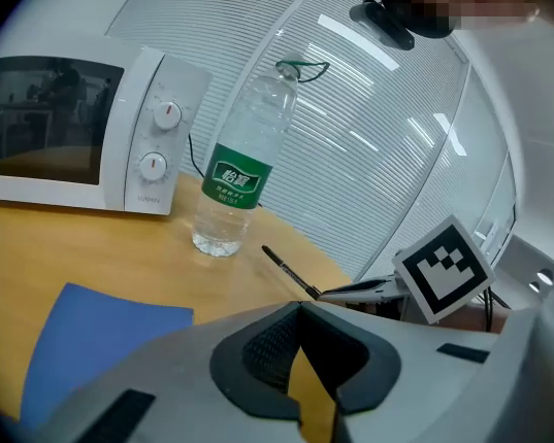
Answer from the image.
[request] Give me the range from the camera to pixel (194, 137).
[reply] Around 59.7 cm.
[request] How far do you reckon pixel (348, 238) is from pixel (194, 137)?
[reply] Best guess: 90.9 cm.
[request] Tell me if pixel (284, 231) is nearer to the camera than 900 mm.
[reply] Yes
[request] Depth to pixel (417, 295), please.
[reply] 8.3 cm from the camera.
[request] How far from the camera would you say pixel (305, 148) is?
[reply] Somewhere near 64.0 cm.
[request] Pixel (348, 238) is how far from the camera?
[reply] It's roughly 81.2 cm from the lens.
